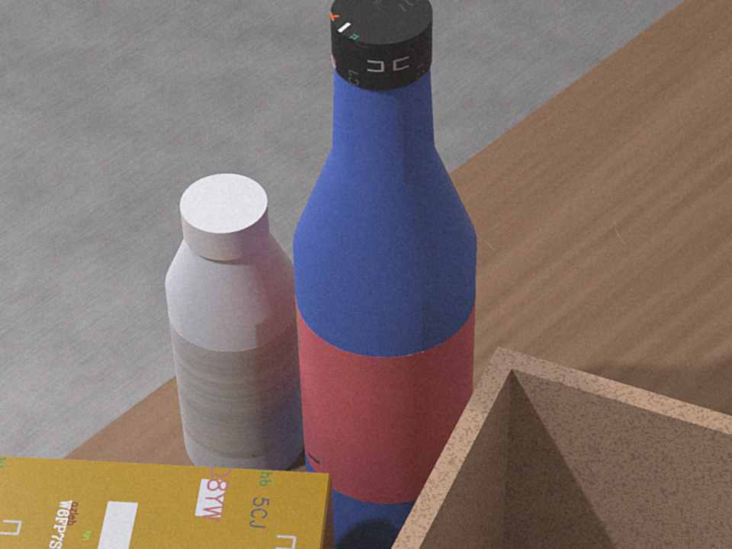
the bottle at pixel (234, 330) z distance from camera - 697 millimeters
the spot at (267, 213) depth - 687 millimeters
closest to lens, the spot at (184, 440) or the spot at (507, 364) - the spot at (507, 364)
3D dist the spot at (580, 462) to the bottle at pixel (234, 330) - 132 millimeters
Euclidean the spot at (418, 391)–the spot at (184, 440) - 146 millimeters
